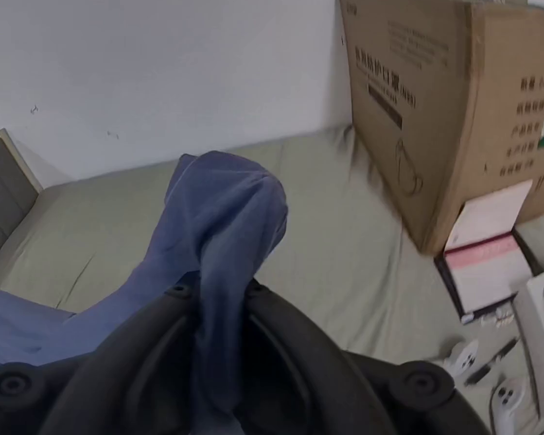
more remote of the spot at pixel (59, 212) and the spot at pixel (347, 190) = the spot at pixel (59, 212)
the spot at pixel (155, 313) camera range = 8 centimetres
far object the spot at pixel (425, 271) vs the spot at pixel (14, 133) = the spot at pixel (14, 133)
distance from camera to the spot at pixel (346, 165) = 83 centimetres
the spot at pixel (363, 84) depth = 74 centimetres
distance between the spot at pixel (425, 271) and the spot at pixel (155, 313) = 60 centimetres
